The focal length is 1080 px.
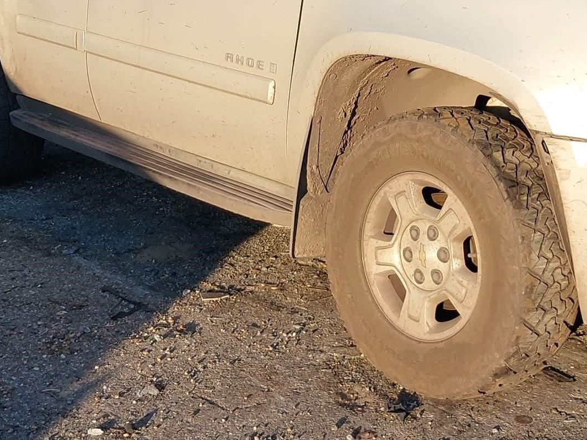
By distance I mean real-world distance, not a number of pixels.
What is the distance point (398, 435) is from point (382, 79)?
1.14m

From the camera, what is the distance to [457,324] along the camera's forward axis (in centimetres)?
321

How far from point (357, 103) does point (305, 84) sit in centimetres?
19

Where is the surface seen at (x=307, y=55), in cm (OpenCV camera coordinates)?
(5, -55, 356)

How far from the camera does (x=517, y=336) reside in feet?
9.88

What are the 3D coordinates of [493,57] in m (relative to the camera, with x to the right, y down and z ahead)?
(0.57, -0.46, 2.99)

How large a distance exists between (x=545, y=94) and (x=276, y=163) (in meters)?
1.19

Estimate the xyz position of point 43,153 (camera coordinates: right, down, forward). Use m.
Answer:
(-1.28, -0.35, 5.71)

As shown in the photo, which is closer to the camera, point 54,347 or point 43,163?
point 54,347

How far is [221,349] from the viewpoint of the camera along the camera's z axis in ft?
12.7

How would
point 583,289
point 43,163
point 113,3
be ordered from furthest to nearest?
point 43,163
point 113,3
point 583,289

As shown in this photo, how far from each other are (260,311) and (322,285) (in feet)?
1.17

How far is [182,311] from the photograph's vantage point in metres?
4.18

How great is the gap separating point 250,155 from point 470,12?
1139 millimetres

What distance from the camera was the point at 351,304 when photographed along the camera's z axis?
350 cm

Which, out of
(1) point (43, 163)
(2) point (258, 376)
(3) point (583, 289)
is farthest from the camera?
(1) point (43, 163)

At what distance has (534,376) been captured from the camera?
3595 mm

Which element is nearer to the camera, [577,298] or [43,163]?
[577,298]

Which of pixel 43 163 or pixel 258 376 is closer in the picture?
pixel 258 376

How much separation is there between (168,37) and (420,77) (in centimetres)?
109

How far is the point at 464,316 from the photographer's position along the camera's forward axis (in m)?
3.19

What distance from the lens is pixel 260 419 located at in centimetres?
339

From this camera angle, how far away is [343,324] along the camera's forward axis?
3.80 m
